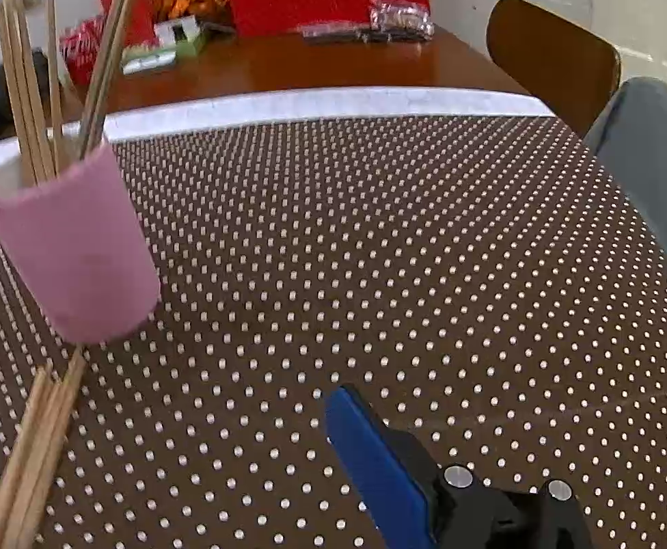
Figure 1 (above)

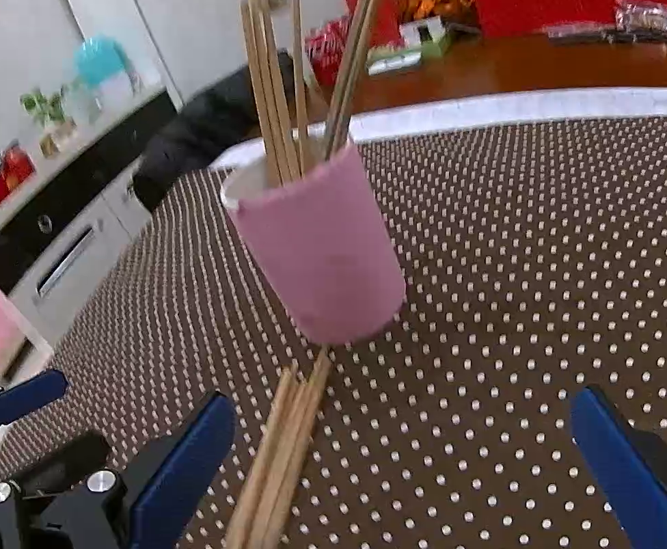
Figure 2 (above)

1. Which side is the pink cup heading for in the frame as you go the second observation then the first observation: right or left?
left
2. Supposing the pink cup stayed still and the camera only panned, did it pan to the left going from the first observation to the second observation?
yes
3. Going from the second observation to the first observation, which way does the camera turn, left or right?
right
